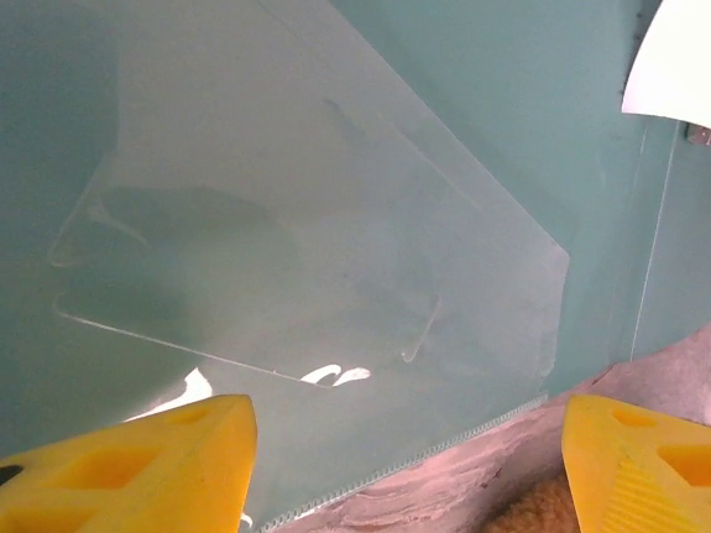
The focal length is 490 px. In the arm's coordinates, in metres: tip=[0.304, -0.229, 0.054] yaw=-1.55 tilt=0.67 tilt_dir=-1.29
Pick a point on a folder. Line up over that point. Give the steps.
Folder: at (495, 90)
Where the gripper would land: (311, 341)
Error right in the image ≈ 0.060 m
Error up in the image ≈ 0.062 m
Image right, in the arm's axes = (cos(yaw), sin(yaw)) = (cos(-1.55), sin(-1.55)) = (0.021, -1.000)
Image up, in the arm's axes = (-sin(yaw), cos(yaw)) = (1.000, 0.021)
Move = error right × image right + error up × image up = 0.060 × (0.021, -1.000) + 0.062 × (1.000, 0.021) = (0.063, -0.059) m
Target = tip + move = (0.304, -0.229) + (0.063, -0.059) = (0.367, -0.288) m
Length of the move = √(0.063² + (-0.059)²) = 0.086 m
Lined up already (within 0.02 m)? 0.086 ≥ 0.02, so no
